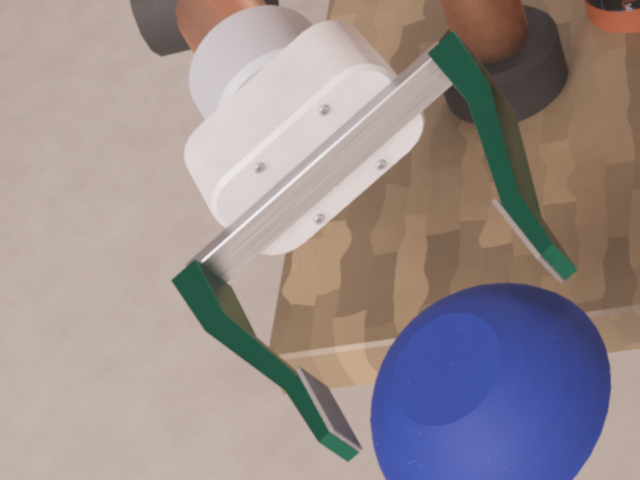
Is distance camera to the bowl seen at column 492, row 389 smaller than 43in? Yes or no? -> yes
What's the 3D distance the spot at pixel column 619, row 363 to the bowl seen at column 492, row 389? No need to be exact. Tell me briefly. -> It's about 42in.
Figure out whether the spot at pixel column 619, row 363 or the spot at pixel column 326, row 381 is nearer the camera. Tell me briefly. -> Should be the spot at pixel column 326, row 381.
Is the spot at pixel column 570, row 358 in excess of 50in from the lens? Yes or no? -> no
Is the spot at pixel column 30, row 207 nearer the camera than the spot at pixel column 199, row 438, or is it the reverse? Tell me briefly. -> Going with the spot at pixel column 199, row 438.
the depth at the spot at pixel column 324, row 202? No need to be exact. Tell me briefly. -> Somewhere near 23in.
At what distance from the camera does the spot at pixel column 465, row 386 appear? No need to be exact. Tell me briefly. -> Looks like 18in.
